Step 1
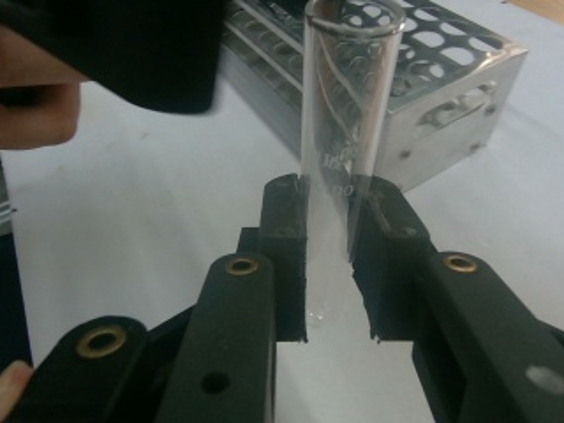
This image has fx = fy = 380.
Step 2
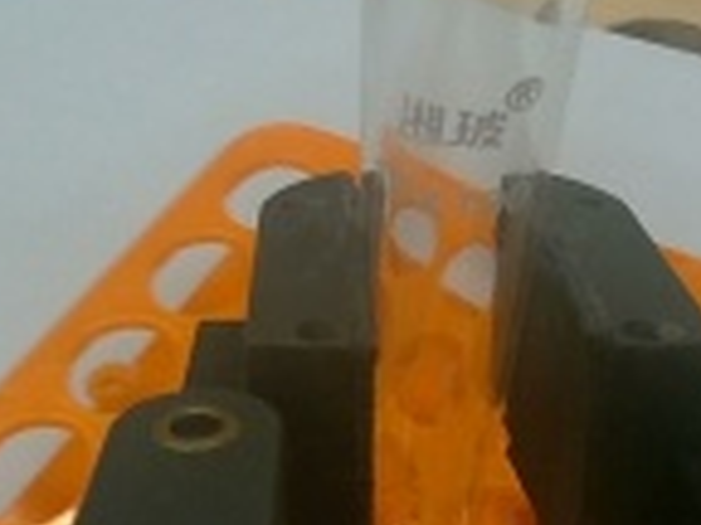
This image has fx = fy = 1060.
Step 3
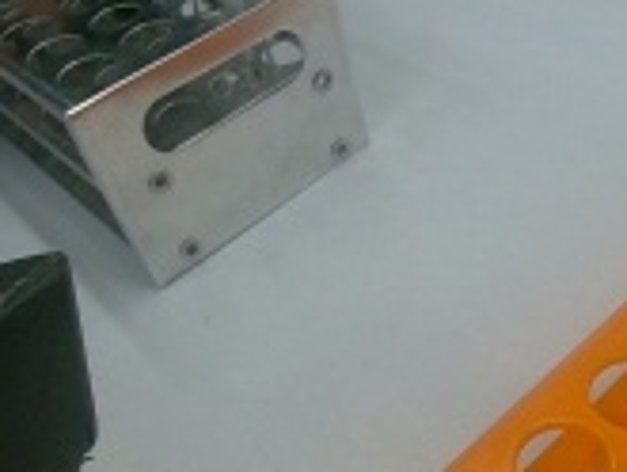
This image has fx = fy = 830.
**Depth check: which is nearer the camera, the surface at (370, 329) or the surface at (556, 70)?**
the surface at (370, 329)

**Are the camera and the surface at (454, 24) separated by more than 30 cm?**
yes

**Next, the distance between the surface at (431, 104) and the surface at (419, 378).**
14.3 cm

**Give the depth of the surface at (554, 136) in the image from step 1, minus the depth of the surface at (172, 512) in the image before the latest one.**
20.0 cm

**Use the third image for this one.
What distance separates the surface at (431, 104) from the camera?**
34.6 cm

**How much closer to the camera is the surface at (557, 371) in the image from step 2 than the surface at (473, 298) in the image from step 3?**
17.7 cm

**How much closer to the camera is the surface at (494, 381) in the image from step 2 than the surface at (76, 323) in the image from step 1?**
12.2 cm

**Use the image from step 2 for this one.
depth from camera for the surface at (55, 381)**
17.2 cm

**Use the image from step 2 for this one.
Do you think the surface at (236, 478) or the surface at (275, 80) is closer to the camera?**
the surface at (236, 478)

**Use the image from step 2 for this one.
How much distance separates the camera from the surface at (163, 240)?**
19.2 cm

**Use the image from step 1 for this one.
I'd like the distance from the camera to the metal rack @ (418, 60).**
21.1 cm

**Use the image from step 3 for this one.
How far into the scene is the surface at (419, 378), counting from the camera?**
24.3 cm

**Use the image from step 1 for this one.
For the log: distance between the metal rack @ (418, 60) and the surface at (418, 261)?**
17.2 cm

